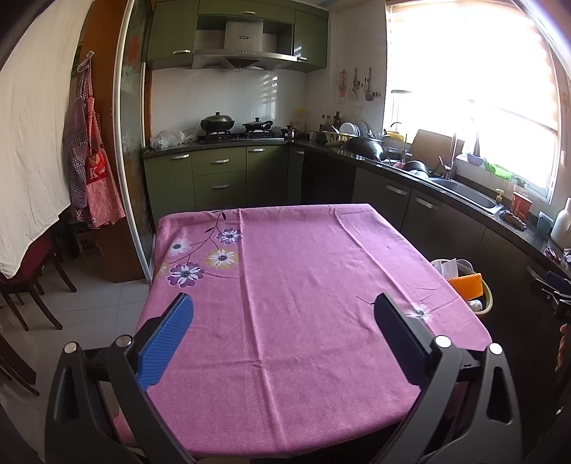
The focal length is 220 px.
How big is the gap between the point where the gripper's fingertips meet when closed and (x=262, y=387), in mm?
163

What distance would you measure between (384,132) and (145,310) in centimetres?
179.2

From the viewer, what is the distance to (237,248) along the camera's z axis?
461 mm

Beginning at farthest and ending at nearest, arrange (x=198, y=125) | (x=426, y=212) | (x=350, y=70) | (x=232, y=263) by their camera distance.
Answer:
1. (x=198, y=125)
2. (x=350, y=70)
3. (x=426, y=212)
4. (x=232, y=263)

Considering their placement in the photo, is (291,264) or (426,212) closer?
(291,264)

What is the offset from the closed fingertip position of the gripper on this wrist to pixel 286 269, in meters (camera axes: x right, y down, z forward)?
(0.007, 0.030, 0.275)

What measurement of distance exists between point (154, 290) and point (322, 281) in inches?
11.79

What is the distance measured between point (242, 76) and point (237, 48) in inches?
19.02

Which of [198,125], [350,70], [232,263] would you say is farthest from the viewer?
[198,125]

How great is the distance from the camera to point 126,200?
99.7cm

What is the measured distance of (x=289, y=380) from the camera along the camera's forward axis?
21.8cm

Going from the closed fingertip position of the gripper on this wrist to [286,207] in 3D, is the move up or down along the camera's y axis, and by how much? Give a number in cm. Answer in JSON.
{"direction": "up", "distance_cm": 11.0}

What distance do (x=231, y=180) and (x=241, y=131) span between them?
2.021 ft

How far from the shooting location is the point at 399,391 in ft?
0.629

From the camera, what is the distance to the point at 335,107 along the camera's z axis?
186.8 centimetres

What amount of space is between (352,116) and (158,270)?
1986mm

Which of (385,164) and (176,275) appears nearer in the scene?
(176,275)

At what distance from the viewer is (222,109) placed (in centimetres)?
189.2

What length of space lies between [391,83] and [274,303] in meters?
1.878

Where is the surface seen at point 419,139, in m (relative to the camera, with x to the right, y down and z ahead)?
(0.957, -0.670, 1.218)

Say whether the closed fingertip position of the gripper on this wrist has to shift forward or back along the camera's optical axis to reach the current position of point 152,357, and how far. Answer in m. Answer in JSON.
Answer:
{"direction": "back", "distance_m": 0.066}

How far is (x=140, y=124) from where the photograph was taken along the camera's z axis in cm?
135.4

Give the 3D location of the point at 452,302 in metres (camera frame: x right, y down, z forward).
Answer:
(0.329, 0.131, 0.317)

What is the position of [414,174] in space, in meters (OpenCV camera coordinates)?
(0.663, -0.303, 0.933)

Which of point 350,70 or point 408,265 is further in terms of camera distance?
point 350,70

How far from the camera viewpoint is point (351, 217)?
1.967 ft

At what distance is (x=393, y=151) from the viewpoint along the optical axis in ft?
4.447
